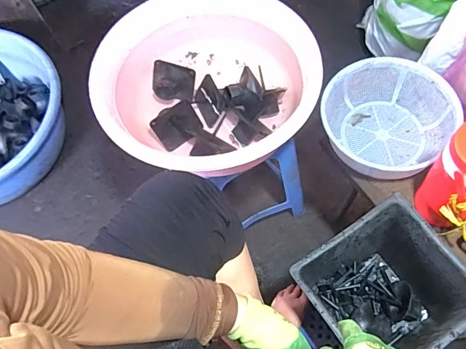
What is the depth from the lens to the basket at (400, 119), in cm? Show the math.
Opposite edges: (320, 118), (463, 118)
Actual size across the line of sight ~ 29.6 cm
Size in the image = 463 - 320 = 143 px
Focal length ~ 400 px
Depth = focal length * actual size / size in the image = 400 * 29.6 / 143 = 82.8 cm
